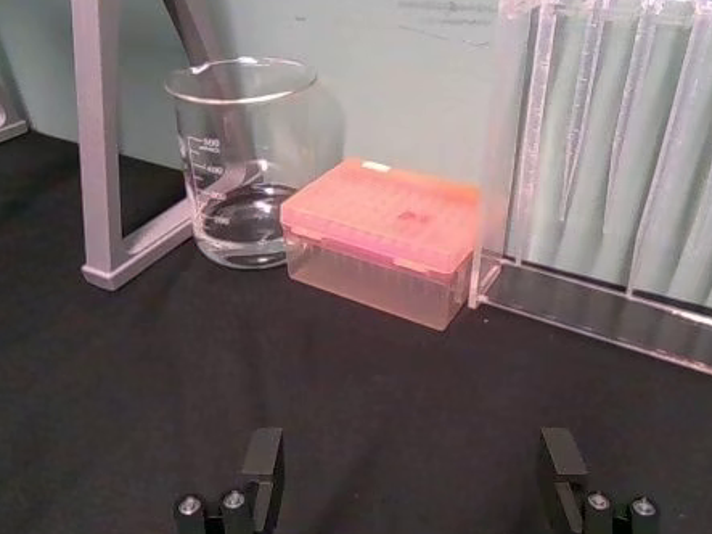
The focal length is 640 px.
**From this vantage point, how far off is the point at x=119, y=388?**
About 33.1 cm.

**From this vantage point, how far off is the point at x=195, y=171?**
About 38.9 cm.

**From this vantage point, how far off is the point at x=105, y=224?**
About 38.8 cm.

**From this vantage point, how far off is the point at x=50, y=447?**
About 30.0 cm.

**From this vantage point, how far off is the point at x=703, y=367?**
About 33.1 cm.

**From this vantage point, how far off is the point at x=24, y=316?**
About 38.3 cm.

